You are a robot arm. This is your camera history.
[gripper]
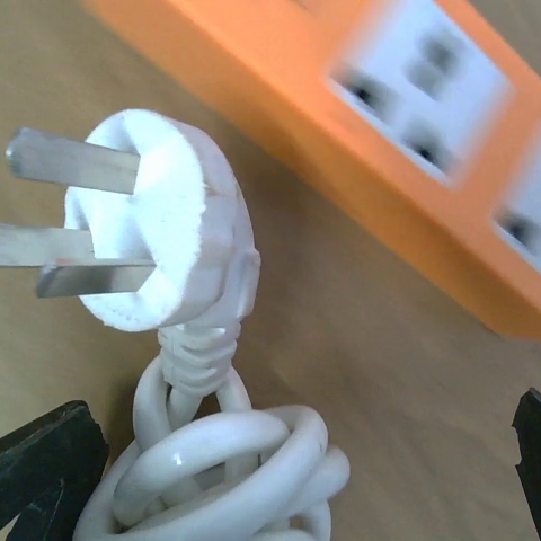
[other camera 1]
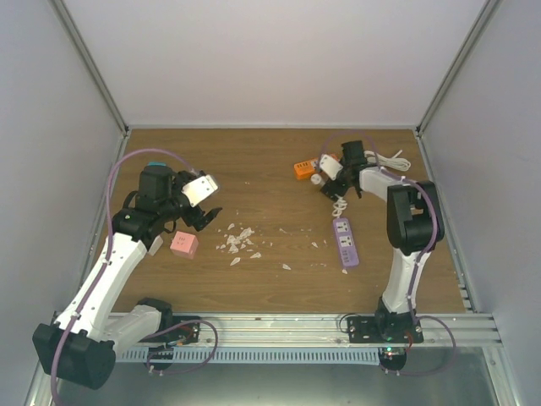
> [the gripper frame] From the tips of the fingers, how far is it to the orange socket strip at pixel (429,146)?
6.6 cm
